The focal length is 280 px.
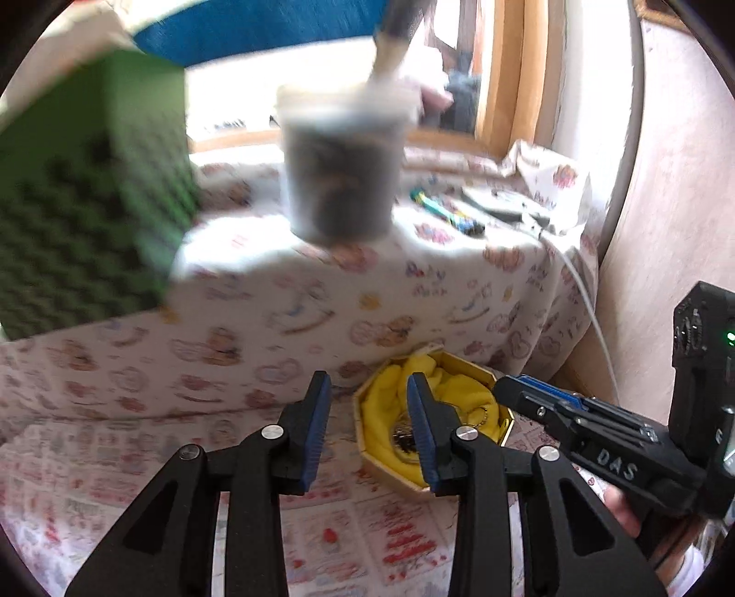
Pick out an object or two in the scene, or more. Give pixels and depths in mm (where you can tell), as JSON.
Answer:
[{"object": "blurred plastic cup", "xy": [340, 170], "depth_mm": 146}, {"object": "printed bedspread", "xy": [138, 459]}]

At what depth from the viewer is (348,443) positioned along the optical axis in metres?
0.21

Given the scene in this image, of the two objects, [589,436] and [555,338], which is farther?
[555,338]

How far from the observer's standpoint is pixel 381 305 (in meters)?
0.19

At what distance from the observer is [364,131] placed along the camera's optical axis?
0.13m

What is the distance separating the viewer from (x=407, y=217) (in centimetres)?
21.6

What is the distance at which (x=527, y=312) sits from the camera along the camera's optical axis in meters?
0.26

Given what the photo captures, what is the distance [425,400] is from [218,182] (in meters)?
0.23

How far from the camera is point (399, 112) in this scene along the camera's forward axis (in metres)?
0.13

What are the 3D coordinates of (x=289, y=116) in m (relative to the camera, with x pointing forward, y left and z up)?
(0.124, 0.041, 0.103)

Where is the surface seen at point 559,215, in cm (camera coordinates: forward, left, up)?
(25.2, -22.0, 10.4)

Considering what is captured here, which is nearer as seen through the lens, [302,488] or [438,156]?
[302,488]

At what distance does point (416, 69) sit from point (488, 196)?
7.62 inches

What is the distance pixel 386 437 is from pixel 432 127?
39.6cm

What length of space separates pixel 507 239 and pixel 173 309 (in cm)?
24.7

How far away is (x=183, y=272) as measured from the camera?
5.53 inches

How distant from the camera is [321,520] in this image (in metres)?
0.16

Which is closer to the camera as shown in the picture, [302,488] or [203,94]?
[302,488]
